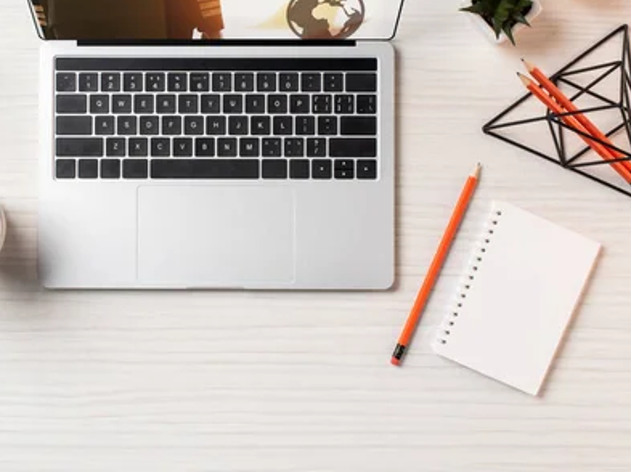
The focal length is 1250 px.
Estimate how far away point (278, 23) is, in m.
1.033
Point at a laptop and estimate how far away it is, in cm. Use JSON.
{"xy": [217, 98], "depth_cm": 105.8}
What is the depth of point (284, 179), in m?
1.057
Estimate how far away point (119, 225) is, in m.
1.056
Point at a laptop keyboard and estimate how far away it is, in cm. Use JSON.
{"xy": [215, 119], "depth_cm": 105.7}
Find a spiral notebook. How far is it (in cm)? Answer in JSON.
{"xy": [516, 297], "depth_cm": 105.3}
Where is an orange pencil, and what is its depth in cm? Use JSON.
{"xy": [435, 267], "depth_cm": 105.8}
